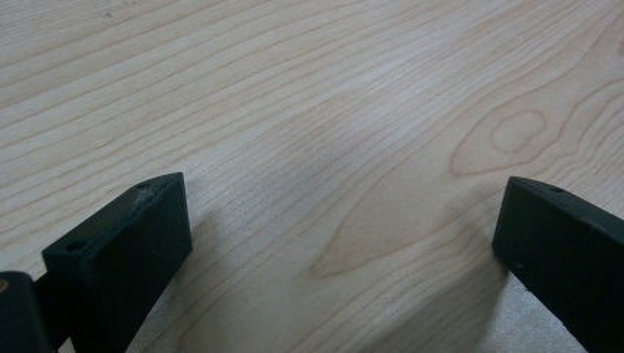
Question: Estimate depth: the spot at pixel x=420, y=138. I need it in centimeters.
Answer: 11.2

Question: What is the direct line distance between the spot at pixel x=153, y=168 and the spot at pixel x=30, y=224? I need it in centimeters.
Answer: 4.0

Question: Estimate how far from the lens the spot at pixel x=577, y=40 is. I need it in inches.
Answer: 5.2

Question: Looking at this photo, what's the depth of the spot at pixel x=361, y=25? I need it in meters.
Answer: 0.136

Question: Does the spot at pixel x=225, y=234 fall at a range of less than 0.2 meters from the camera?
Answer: Yes

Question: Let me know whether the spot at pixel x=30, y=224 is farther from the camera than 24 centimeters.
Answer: No

